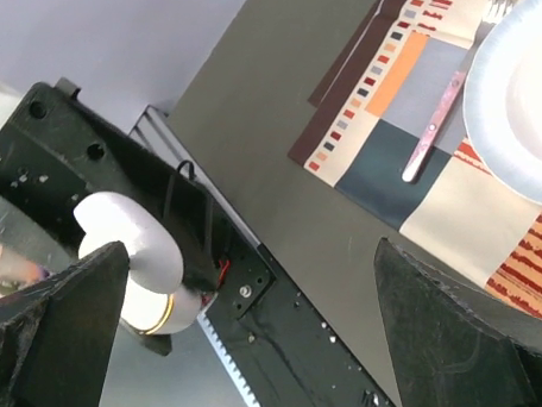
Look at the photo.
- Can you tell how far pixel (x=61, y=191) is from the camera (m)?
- 0.22m
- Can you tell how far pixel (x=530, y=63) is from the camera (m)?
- 0.39m
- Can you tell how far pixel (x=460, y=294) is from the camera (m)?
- 0.10m
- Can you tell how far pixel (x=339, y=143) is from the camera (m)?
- 0.52m
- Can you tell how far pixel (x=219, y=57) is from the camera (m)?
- 0.70m
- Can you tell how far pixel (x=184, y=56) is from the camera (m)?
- 0.74m
